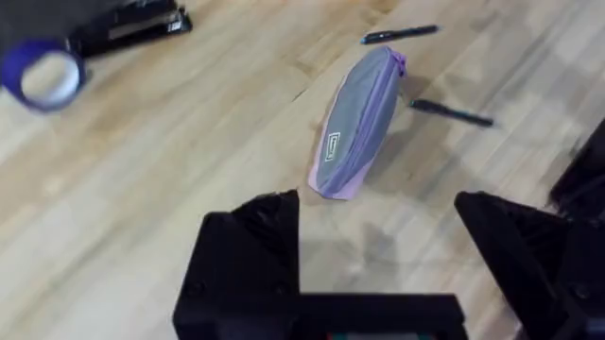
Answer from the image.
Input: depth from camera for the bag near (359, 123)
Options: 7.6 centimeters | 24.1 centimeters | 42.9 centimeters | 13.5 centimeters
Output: 42.9 centimeters
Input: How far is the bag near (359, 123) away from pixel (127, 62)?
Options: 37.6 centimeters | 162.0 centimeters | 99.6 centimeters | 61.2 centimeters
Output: 37.6 centimeters
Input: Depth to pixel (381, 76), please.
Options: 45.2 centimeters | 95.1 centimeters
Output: 45.2 centimeters
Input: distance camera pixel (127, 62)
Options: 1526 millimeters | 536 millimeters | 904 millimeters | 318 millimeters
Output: 536 millimeters
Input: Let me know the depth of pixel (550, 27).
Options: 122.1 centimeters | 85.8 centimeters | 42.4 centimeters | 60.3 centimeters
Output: 60.3 centimeters
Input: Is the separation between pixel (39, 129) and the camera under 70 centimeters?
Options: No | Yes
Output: Yes
